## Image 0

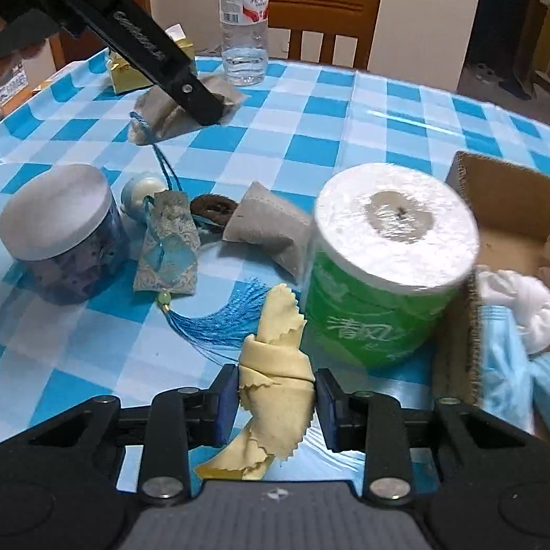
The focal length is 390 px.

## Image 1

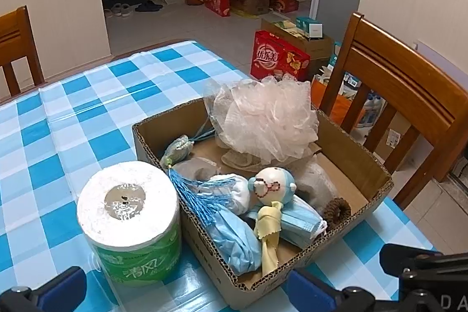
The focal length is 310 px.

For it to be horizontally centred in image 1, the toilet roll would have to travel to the right.
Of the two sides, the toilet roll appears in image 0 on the right.
